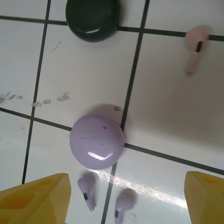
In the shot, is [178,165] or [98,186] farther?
[98,186]

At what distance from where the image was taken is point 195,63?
13.9cm

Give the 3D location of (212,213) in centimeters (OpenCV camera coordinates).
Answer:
(3.6, 3.7, 6.3)

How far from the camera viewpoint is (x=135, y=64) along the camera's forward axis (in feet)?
0.519

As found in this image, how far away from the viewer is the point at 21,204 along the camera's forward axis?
7.3cm

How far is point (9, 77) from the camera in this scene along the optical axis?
0.209 metres

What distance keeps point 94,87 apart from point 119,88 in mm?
25

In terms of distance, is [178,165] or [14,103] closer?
[178,165]

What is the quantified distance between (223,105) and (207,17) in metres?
0.068

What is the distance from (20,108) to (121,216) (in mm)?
153

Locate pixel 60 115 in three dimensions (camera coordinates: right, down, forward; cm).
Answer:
(-5.1, 0.3, 18.8)

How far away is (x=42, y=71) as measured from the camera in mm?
193

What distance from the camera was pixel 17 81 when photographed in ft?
0.675

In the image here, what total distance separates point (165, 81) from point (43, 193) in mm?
120

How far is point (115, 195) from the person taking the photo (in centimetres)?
17.0

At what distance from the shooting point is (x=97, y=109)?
0.566ft
